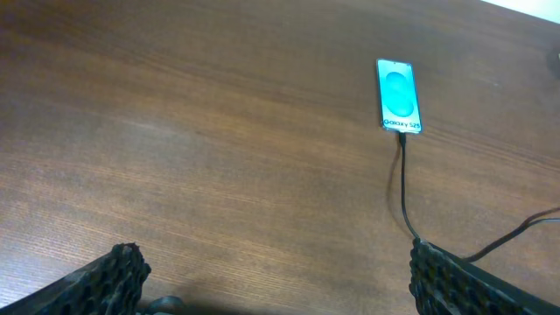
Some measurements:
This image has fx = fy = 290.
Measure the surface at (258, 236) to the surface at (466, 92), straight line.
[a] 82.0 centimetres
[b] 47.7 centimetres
b
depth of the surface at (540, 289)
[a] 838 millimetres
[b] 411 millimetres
b
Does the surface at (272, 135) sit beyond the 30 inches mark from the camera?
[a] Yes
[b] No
b
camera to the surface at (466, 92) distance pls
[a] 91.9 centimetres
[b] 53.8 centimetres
b
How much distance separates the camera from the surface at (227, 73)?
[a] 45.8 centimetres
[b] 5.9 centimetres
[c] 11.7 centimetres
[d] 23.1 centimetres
a
